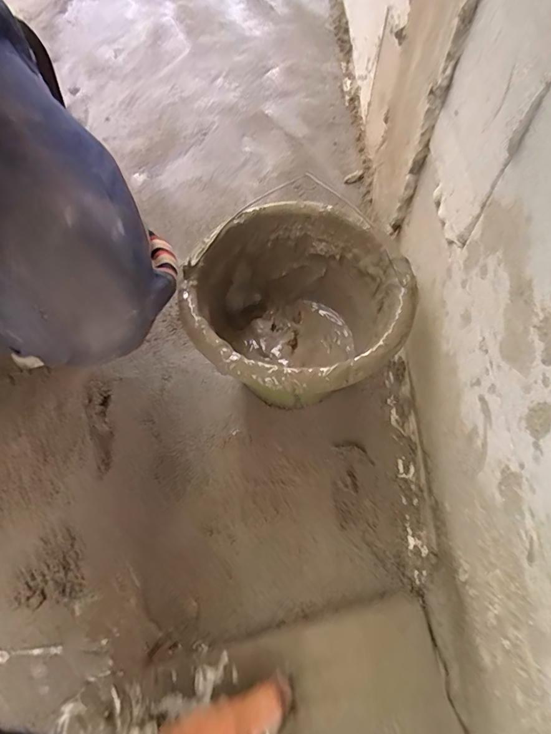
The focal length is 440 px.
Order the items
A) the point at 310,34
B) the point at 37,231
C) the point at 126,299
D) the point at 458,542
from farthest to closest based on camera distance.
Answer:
the point at 310,34, the point at 458,542, the point at 126,299, the point at 37,231

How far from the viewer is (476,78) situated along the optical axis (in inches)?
15.71

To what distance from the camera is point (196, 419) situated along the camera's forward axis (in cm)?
57.4

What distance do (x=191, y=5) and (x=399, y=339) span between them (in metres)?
1.15

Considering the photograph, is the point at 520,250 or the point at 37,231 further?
the point at 520,250

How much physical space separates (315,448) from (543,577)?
11.25 inches

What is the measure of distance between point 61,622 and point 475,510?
430mm

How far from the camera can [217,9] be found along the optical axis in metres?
1.09

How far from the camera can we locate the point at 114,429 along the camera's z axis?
1.844 feet

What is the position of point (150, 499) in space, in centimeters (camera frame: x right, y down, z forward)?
(-14.7, 15.6, 52.1)

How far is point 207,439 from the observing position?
0.56m

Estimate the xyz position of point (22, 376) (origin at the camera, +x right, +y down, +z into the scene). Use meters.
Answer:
(-0.350, 0.013, 0.611)

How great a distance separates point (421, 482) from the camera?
0.53 meters

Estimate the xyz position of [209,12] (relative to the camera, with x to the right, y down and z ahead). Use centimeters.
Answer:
(-16.3, -87.1, 108.6)

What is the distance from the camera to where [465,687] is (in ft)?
1.34

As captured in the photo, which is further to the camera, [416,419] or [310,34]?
[310,34]

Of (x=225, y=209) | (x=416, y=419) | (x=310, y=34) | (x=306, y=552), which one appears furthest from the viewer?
(x=310, y=34)

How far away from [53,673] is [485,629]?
1.349ft

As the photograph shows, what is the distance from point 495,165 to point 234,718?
1.587 feet

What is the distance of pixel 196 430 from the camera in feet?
1.86

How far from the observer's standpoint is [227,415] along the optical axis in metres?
0.57

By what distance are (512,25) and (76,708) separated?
2.279ft

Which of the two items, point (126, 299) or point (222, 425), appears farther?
point (222, 425)
